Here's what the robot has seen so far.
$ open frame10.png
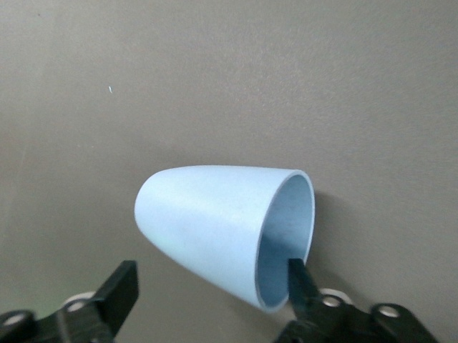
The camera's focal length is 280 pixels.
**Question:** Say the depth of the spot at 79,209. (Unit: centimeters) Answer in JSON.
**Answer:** {"estimate_cm": 31.3}

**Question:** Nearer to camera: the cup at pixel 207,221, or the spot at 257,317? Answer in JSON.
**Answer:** {"estimate": "cup at pixel 207,221"}

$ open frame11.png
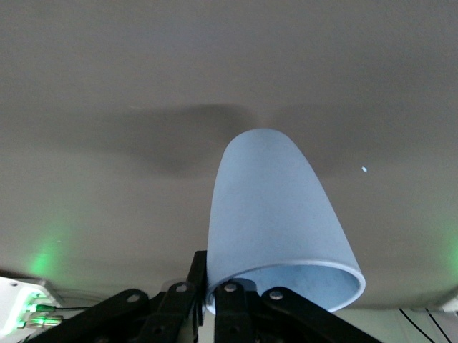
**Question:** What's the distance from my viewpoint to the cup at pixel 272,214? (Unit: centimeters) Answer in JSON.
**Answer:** {"estimate_cm": 13.0}

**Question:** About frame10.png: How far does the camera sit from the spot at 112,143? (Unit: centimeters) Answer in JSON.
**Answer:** {"estimate_cm": 28.9}

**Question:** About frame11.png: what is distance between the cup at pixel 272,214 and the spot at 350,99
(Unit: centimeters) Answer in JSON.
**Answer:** {"estimate_cm": 14.8}

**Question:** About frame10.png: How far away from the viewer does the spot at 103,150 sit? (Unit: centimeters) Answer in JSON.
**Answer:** {"estimate_cm": 29.5}

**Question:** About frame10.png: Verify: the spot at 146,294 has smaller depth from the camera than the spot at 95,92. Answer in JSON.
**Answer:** {"estimate": true}

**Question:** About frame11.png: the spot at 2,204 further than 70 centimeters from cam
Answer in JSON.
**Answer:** {"estimate": false}

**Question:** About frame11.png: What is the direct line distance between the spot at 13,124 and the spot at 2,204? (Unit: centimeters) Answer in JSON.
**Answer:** {"estimate_cm": 15.1}

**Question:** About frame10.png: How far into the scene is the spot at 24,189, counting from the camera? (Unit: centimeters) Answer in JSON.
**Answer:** {"estimate_cm": 37.1}

